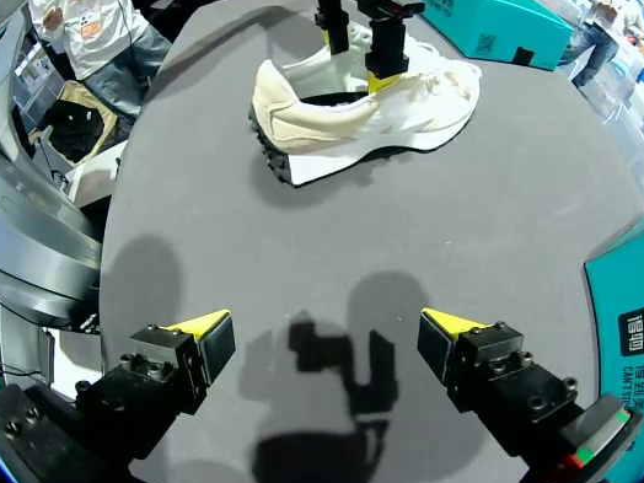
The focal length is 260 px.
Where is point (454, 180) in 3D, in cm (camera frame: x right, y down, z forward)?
(14.5, -6.6, 25.4)

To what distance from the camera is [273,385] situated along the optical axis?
20.3cm

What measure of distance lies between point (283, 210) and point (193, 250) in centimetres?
10.5

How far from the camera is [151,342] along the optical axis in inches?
2.61

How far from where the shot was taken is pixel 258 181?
273 mm

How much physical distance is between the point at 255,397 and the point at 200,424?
0.238ft

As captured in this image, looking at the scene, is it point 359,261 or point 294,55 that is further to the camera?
point 294,55

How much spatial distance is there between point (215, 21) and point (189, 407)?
2.597 feet

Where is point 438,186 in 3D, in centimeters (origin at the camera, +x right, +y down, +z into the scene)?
(12.4, -5.7, 25.3)

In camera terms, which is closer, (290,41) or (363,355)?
(363,355)

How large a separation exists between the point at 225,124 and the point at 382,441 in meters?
0.405

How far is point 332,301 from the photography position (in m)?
0.225

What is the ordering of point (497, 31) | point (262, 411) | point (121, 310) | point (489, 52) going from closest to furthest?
point (262, 411), point (121, 310), point (497, 31), point (489, 52)

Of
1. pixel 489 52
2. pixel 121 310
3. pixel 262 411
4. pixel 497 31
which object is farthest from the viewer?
pixel 489 52

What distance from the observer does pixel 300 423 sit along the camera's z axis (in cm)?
18.9

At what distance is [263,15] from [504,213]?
2.148 ft

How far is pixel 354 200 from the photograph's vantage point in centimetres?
25.5

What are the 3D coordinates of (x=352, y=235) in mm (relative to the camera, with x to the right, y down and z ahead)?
(28, -6, 244)

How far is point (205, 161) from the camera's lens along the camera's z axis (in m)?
0.290

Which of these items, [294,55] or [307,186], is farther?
[294,55]

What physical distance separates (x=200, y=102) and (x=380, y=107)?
0.292m

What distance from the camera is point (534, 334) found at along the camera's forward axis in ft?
0.622

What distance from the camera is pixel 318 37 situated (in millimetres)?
374
